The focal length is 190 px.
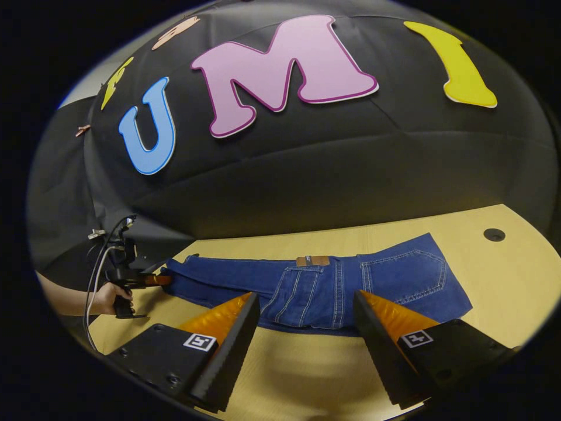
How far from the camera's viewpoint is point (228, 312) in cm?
11.1

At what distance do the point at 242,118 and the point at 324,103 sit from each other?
0.17m

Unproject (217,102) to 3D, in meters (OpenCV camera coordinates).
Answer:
(-0.153, -0.279, 0.344)

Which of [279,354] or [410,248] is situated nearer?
[279,354]

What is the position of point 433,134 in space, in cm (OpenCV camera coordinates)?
(29.7, -17.9, 25.0)

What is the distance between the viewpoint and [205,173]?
464 millimetres

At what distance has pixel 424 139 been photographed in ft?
0.87

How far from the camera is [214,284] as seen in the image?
1.189 ft

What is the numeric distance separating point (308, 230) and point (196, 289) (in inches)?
13.17

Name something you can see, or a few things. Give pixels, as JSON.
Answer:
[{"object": "waist", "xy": [336, 298]}, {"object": "table", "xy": [518, 280]}]

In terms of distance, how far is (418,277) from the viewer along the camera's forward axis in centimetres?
19.1

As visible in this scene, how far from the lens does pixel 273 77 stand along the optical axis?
0.945ft

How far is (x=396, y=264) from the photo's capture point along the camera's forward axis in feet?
0.78

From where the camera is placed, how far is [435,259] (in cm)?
19.9

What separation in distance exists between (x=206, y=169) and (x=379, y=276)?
46.8cm

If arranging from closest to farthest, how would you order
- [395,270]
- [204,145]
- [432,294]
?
[432,294] < [395,270] < [204,145]

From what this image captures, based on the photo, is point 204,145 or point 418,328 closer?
point 418,328

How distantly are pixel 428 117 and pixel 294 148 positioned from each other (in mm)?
293
